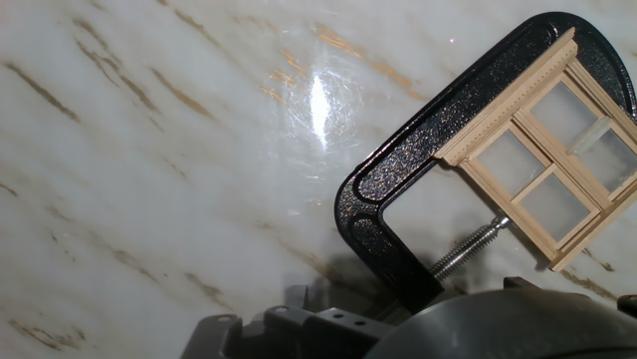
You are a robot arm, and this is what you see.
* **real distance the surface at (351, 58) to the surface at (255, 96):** 9.7 cm
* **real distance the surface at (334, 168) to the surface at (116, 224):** 21.2 cm
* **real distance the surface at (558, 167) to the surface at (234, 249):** 30.2 cm
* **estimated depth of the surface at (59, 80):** 42.4 cm
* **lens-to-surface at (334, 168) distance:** 42.5 cm
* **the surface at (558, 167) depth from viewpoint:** 39.5 cm
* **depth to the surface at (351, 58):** 42.3 cm
